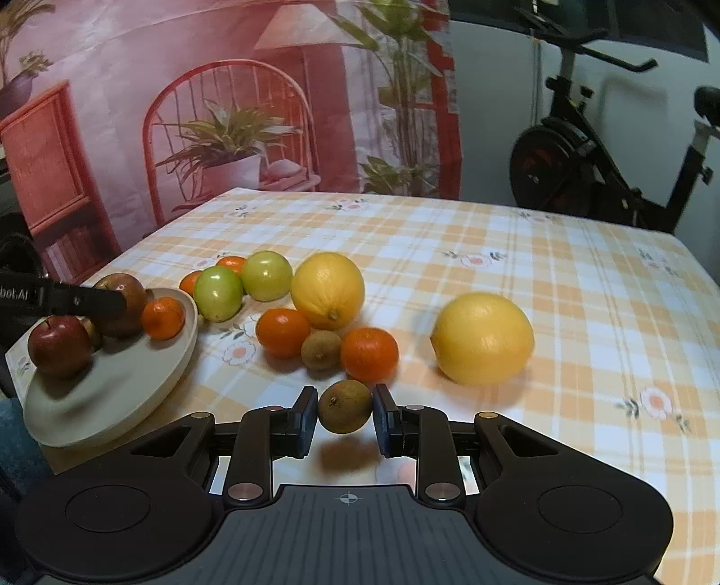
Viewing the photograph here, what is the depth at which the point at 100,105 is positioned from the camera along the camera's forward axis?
0.466 m

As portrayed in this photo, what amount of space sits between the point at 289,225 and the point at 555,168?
1.136 meters

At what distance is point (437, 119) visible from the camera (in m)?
0.866

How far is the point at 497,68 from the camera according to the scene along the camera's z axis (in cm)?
108.2

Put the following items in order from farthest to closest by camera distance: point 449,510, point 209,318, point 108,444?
1. point 209,318
2. point 108,444
3. point 449,510

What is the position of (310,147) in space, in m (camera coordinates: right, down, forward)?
(-0.087, -0.421, 0.769)

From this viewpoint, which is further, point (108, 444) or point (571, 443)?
point (108, 444)

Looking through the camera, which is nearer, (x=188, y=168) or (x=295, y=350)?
(x=295, y=350)

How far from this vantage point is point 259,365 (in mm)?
240

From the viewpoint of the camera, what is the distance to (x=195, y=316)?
0.817ft

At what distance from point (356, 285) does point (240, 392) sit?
0.111 meters

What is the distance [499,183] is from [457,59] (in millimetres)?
624

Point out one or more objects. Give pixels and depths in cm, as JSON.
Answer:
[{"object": "checked cloth", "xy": [495, 252], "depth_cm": 32.7}, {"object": "small brown fruit", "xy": [344, 406], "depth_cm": 12.8}, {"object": "orange", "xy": [163, 317], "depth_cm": 25.6}, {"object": "plate", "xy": [112, 396], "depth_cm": 22.0}]

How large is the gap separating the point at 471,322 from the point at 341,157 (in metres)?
0.775

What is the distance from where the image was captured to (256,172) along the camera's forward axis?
73.5cm

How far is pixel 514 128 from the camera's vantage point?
1.253 meters

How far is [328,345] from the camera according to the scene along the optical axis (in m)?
0.218

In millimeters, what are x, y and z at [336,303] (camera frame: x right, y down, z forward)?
(-6, -7, 230)
